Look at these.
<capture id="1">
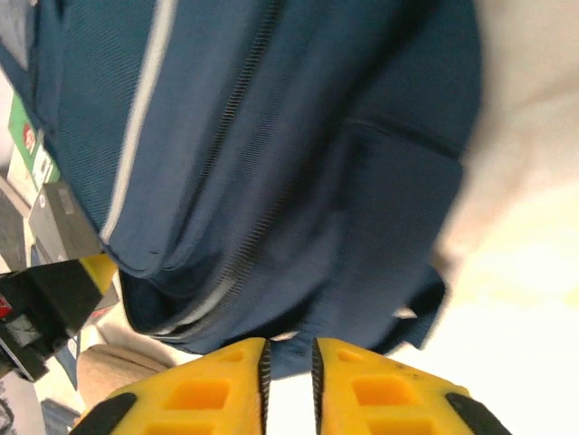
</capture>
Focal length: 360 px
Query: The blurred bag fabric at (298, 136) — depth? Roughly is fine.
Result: Depth: 121 mm.
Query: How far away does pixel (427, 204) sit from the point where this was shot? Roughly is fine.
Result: Its depth is about 112 mm.
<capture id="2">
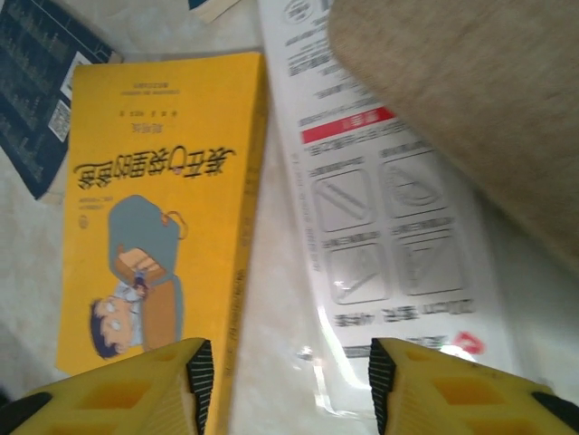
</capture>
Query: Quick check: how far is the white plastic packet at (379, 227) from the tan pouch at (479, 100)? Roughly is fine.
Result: About 62 mm, straight-line.
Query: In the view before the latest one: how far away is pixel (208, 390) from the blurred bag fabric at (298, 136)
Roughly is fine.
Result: approx 82 mm
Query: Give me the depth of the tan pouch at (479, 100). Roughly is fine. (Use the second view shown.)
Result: The camera is 107 mm from the tan pouch at (479, 100).
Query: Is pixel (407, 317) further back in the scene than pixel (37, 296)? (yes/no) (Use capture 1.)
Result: No.
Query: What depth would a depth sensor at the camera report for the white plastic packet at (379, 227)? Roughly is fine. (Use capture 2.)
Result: Close to 152 mm.
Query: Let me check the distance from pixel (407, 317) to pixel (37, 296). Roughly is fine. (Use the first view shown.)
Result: The distance is about 244 mm.
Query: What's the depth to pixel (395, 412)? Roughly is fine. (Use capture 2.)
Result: Roughly 74 mm.
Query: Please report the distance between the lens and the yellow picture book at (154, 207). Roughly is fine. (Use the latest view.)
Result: About 211 mm from the camera.
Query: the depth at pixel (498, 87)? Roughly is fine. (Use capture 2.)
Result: Around 104 mm.
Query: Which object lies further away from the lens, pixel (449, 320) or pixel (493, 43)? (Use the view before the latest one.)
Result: Looks like pixel (449, 320).
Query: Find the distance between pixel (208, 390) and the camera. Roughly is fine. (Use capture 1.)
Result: Somewhere near 71 mm.
